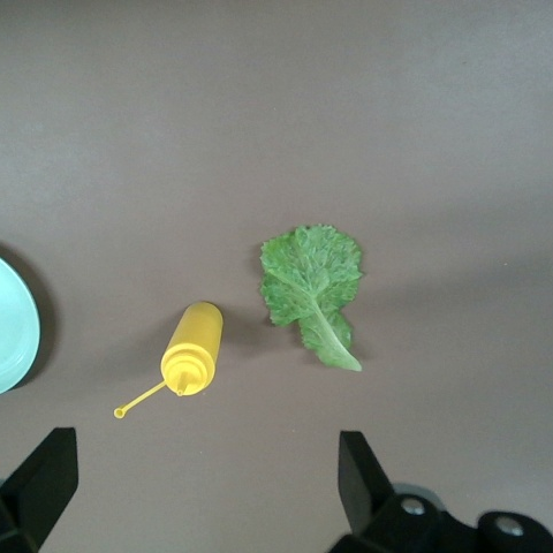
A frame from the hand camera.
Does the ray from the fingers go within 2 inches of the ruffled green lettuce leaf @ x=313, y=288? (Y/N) N
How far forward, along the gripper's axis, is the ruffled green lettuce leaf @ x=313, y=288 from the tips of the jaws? 32.8 centimeters.
